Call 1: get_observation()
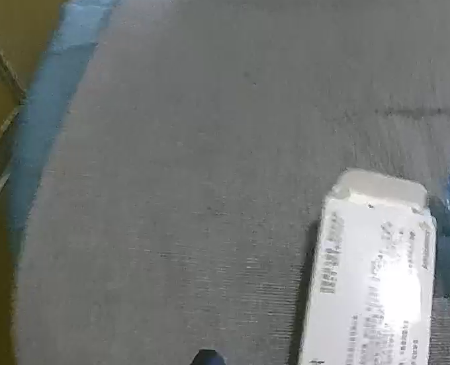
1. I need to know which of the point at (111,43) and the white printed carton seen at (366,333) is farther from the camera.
point at (111,43)
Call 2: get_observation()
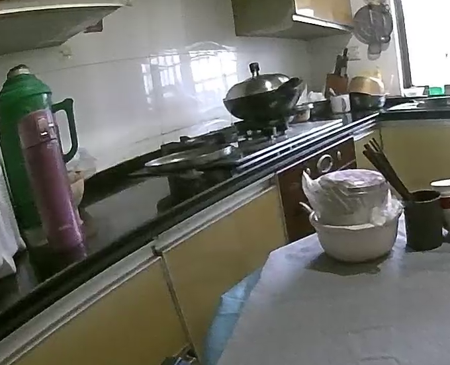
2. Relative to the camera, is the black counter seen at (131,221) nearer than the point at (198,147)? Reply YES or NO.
YES.
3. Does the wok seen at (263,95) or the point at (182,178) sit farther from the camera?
wok seen at (263,95)
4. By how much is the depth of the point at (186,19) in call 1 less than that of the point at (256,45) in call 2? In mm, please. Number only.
1780
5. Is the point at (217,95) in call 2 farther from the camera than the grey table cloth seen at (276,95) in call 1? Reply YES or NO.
YES.
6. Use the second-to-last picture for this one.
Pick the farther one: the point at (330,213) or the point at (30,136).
point at (30,136)
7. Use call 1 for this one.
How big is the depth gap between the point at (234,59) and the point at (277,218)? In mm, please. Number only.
55
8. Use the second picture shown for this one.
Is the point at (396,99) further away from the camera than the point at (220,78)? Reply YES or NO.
YES.
